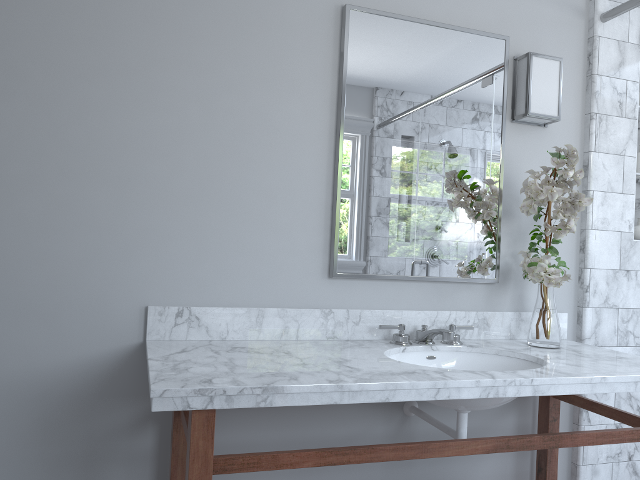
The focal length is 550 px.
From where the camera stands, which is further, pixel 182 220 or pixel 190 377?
pixel 182 220

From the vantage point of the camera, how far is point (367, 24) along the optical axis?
2.01 meters

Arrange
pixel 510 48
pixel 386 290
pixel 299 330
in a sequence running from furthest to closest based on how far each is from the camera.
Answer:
pixel 510 48 > pixel 386 290 > pixel 299 330

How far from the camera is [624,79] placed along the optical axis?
553cm

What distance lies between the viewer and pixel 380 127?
2.02m

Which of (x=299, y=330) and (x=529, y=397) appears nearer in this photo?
(x=299, y=330)

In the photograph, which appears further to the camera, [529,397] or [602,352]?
[529,397]

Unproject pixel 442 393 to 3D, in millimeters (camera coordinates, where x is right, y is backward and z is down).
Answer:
(309, -1404, 389)

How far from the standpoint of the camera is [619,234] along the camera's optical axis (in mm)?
4899

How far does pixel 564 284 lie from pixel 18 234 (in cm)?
204

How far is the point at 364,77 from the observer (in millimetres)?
2000

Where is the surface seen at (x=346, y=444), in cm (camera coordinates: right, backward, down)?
(10, -200, 74)

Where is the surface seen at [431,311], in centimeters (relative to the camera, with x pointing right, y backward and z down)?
(42, -209, 27)

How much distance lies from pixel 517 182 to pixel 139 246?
1.47 m

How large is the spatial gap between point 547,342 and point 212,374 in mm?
1278

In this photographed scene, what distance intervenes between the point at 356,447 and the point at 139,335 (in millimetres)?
805

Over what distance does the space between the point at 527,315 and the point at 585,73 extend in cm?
106

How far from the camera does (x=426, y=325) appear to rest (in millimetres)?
2002

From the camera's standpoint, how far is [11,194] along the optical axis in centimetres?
167

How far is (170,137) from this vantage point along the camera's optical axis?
1811mm

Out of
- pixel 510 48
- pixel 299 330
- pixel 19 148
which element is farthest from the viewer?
pixel 510 48

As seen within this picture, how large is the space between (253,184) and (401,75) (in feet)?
2.26

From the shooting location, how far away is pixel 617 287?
15.4ft
